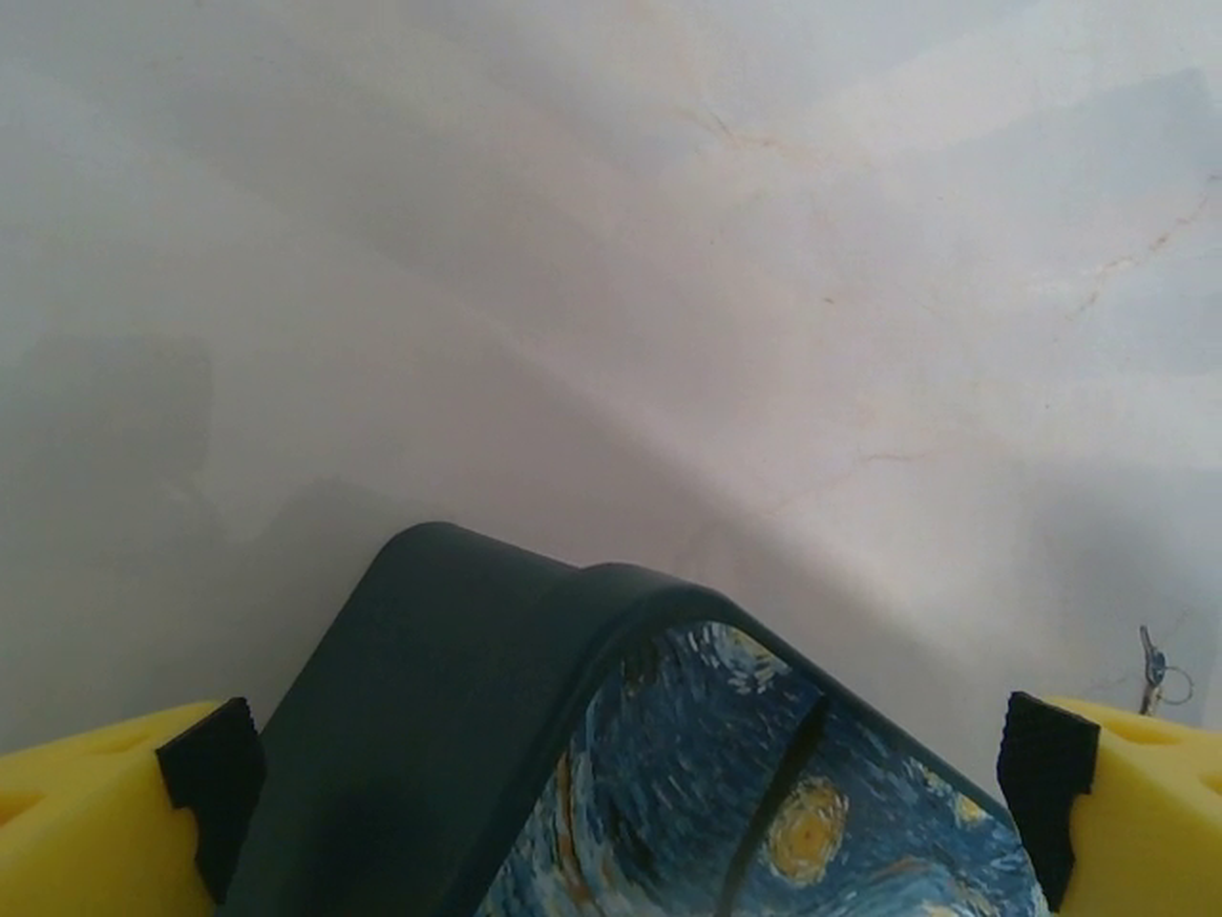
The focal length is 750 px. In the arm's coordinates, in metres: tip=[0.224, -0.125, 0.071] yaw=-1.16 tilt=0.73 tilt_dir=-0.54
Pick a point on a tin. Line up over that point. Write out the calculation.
Tin: pixel (478, 765)
Spot straight below the gripper: (442, 633)
Offset right in the picture: about -0.021 m (measured parallel to the ground, though from here the point appears right of the landing spot)
Offset up in the picture: about 0.004 m
Picture right, in the arm's axes = (cos(yaw), sin(yaw)) = (cos(-1.16), sin(-1.16)) = (0.399, -0.917)
Picture up, in the arm's axes = (-sin(yaw), cos(yaw)) = (0.917, 0.399)
Move = offset right * picture right + offset up * picture up = -0.021 * (0.399, -0.917) + 0.004 * (0.917, 0.399) = (-0.005, 0.021) m
Target = tip + move = (0.224, -0.125) + (-0.005, 0.021) = (0.219, -0.104) m
Length of the move = sqrt((-0.005)^2 + 0.021^2) = 0.022 m
Already lined up (within 0.02 m)? 0.022 >= 0.02, so no
